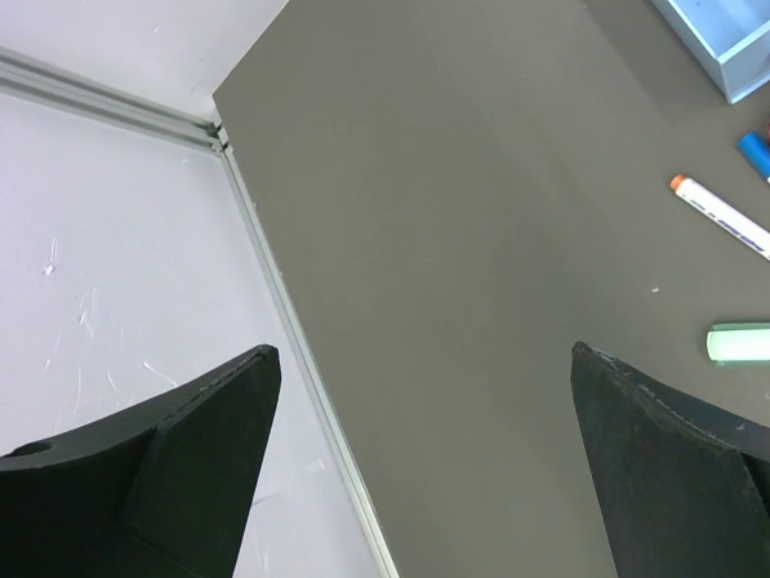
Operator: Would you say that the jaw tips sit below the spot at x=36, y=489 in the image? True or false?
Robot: False.
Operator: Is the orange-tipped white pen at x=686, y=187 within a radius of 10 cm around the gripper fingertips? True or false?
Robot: False.
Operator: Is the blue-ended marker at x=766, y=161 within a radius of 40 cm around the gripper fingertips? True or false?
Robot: True.
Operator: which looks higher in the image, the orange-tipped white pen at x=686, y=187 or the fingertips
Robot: The orange-tipped white pen at x=686, y=187.
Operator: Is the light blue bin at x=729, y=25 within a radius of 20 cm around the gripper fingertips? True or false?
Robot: False.
